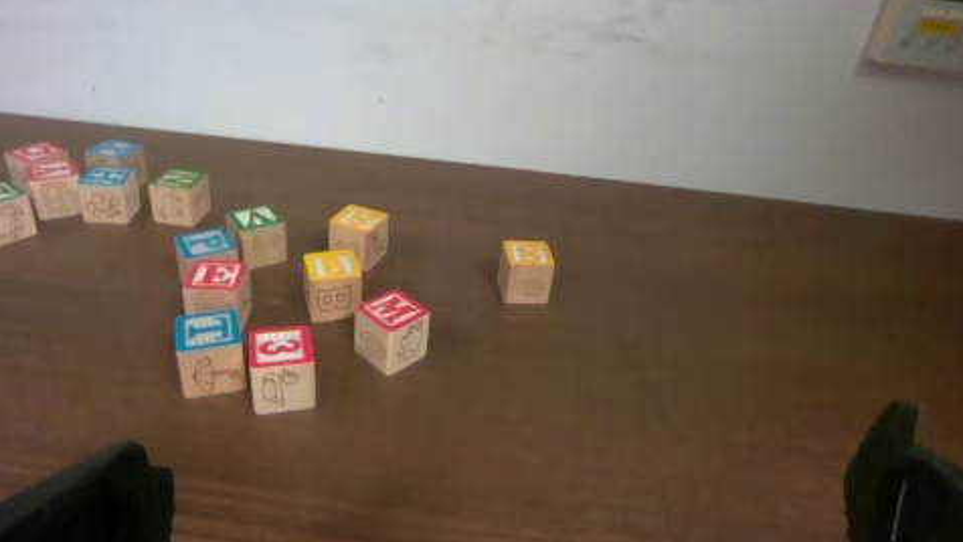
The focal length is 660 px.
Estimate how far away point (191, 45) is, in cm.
57.8
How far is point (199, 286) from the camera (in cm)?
35.9
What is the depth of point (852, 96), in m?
0.58
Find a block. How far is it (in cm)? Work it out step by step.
Position in the image: (391, 322)
Endpoints: (360, 306), (424, 355)
Apparent span = √((424 − 360)² + (355 − 306)²) = 81 px
Real span ≈ 4.6 cm
Depth = focal length × real span ÷ apparent span = 660 × 4.6 ÷ 81 = 37.5 cm
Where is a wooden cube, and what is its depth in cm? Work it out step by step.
Position in the image: (211, 356)
Endpoints: (205, 314), (215, 393)
Apparent span = √((215 − 205)² + (393 − 314)²) = 80 px
Real span ≈ 4.0 cm
Depth = focal length × real span ÷ apparent span = 660 × 4.0 ÷ 80 = 33.0 cm
